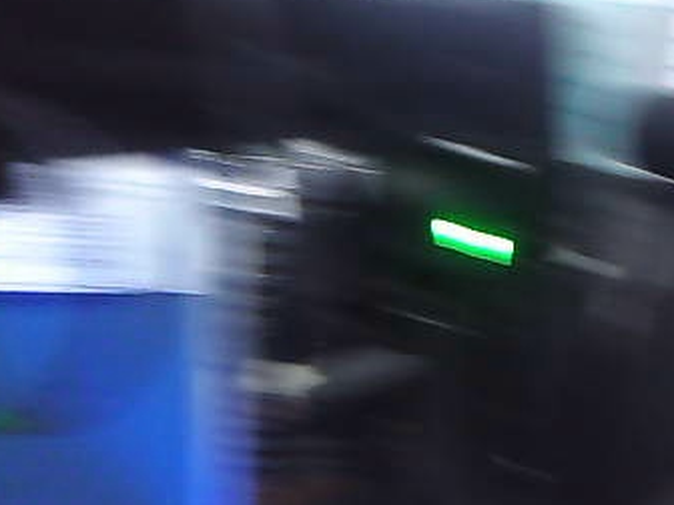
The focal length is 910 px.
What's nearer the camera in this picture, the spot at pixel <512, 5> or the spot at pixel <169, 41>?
The spot at pixel <169, 41>
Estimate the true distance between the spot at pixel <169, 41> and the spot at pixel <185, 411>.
461 millimetres
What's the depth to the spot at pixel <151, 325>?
626 millimetres
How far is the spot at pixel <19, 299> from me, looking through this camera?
617 millimetres
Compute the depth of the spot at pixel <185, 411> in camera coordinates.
638 millimetres
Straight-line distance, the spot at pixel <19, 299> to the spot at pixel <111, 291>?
57 millimetres
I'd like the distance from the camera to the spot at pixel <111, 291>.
621 millimetres
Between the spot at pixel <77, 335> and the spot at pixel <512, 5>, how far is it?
383 millimetres
